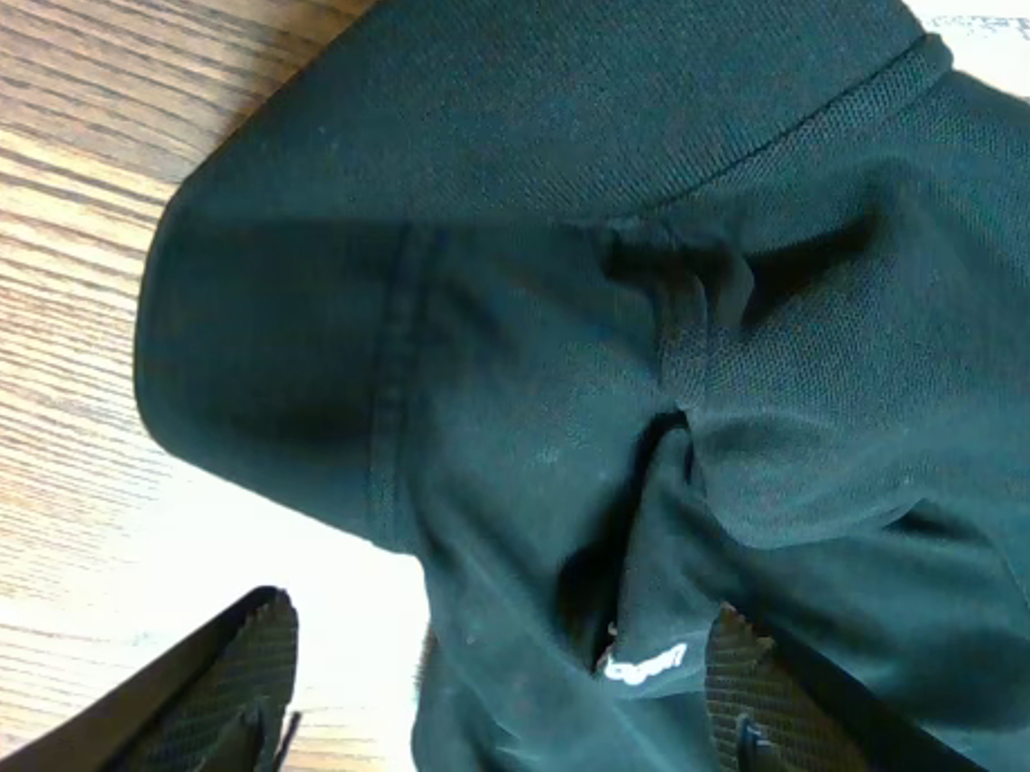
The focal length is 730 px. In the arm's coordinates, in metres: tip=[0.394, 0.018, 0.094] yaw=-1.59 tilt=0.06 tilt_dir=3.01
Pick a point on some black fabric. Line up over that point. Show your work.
Black fabric: pixel (663, 308)
Going straight down, the gripper lands at: (508, 320)
Gap right in the image: about 0.036 m
Gap up in the image: about 0.005 m
Image right, in the arm's axes = (cos(yaw), sin(yaw)) = (cos(-1.59), sin(-1.59)) = (-0.019, -1.000)
Image up, in the arm's axes = (-sin(yaw), cos(yaw)) = (1.000, -0.019)
Move = gap right * image right + gap up * image up = 0.036 * (-0.019, -1.000) + 0.005 * (1.000, -0.019) = (0.004, -0.036) m
Goal = tip + move = (0.394, 0.018) + (0.004, -0.036) = (0.398, -0.018) m
Distance to move = sqrt(0.004^2 + (-0.036)^2) = 0.036 m
Lined up already (within 0.02 m)? 0.036 >= 0.02, so no
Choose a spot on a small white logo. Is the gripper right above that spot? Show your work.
Small white logo: pixel (627, 672)
Going straight down, the gripper lands at: (508, 320)
Gap right in the image: about 0.036 m
Gap up in the image: about -0.109 m
Image right, in the arm's axes = (cos(yaw), sin(yaw)) = (cos(-1.59), sin(-1.59)) = (-0.019, -1.000)
Image up, in the arm's axes = (-sin(yaw), cos(yaw)) = (1.000, -0.019)
Move = gap right * image right + gap up * image up = 0.036 * (-0.019, -1.000) + (-0.109) * (1.000, -0.019) = (-0.110, -0.034) m
Goal = tip + move = (0.394, 0.018) + (-0.110, -0.034) = (0.284, -0.016) m
Distance to move = sqrt((-0.110)^2 + (-0.034)^2) = 0.115 m
Lined up (within 0.02 m)? 0.115 >= 0.02, so no
